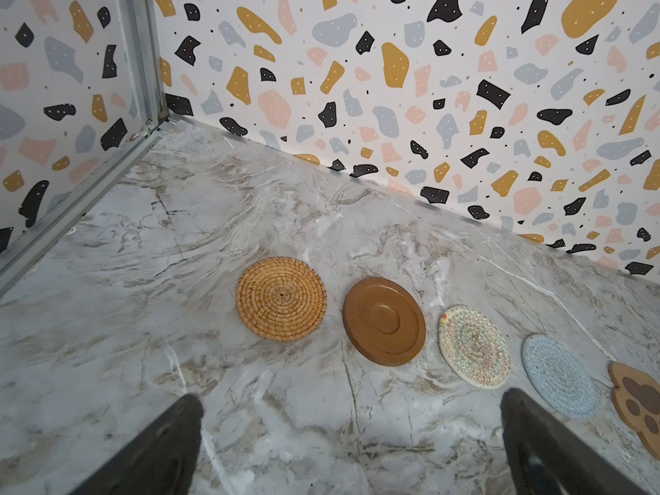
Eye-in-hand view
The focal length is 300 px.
Q1. The orange coaster at x=280, y=299 closer than 0.2 meters to the fingertips?
A1. no

